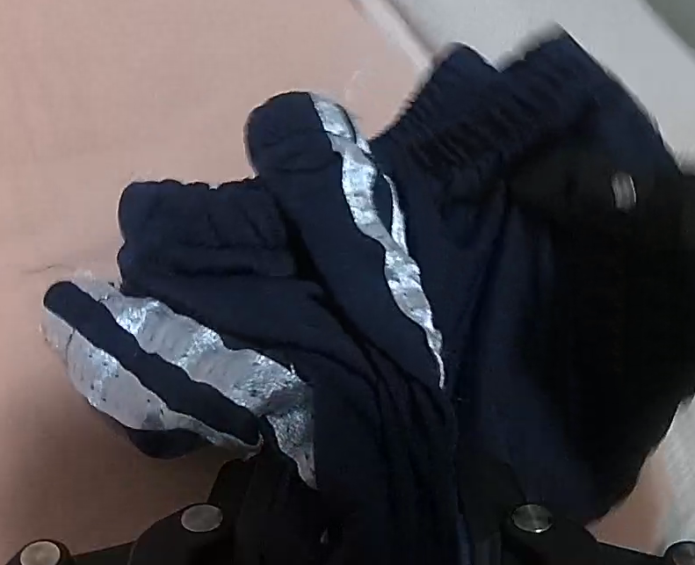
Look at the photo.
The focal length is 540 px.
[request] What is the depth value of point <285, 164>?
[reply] Roughly 11 cm from the viewpoint.
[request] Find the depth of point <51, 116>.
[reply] 15 cm, roughly.
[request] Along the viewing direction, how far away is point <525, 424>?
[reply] Its depth is about 11 cm.
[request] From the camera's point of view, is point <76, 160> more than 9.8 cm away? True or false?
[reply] True
